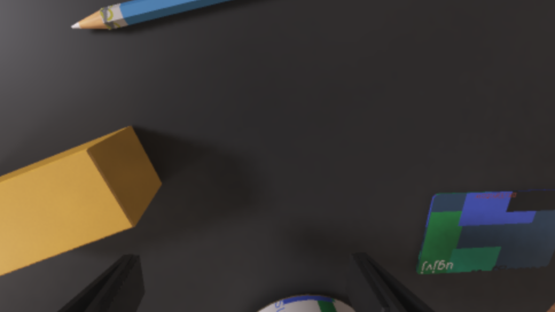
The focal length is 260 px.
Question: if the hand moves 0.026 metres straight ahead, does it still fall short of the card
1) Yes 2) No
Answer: 1

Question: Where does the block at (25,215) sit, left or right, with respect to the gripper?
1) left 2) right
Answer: 1

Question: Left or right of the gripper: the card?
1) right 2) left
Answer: 1

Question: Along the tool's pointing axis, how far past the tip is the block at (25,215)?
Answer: 0.007 metres

